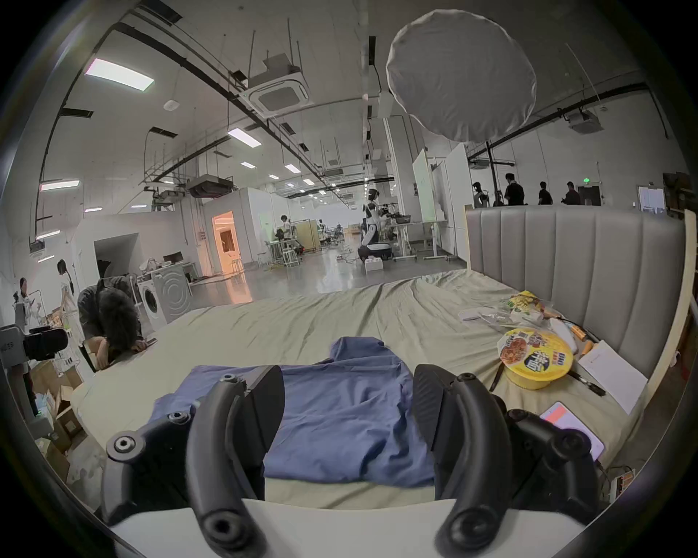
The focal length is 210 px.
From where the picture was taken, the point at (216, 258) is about 658 centimeters away.
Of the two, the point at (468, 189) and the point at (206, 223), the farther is the point at (206, 223).
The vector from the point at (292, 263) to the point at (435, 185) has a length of 424 centimeters.
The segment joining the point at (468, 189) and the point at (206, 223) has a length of 816 centimeters.
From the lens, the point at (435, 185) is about 368 centimeters away.
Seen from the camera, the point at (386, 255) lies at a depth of 415 centimeters.
